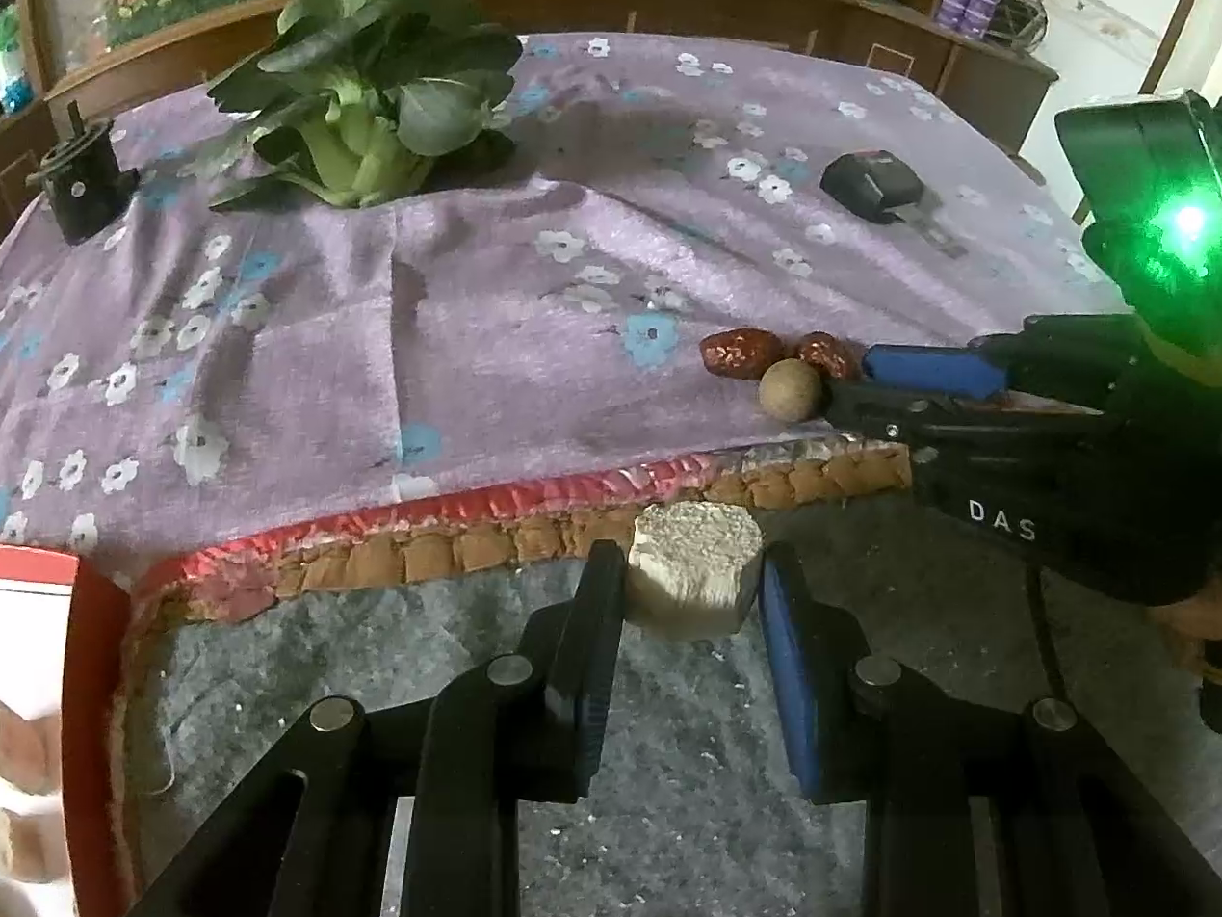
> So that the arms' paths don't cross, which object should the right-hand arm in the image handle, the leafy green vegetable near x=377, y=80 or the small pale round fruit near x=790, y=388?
The small pale round fruit.
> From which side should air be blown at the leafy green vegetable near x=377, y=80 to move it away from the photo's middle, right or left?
Right.
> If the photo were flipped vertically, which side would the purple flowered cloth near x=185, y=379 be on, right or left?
Left.
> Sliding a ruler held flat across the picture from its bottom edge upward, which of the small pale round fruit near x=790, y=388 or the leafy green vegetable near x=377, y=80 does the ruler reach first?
The small pale round fruit.
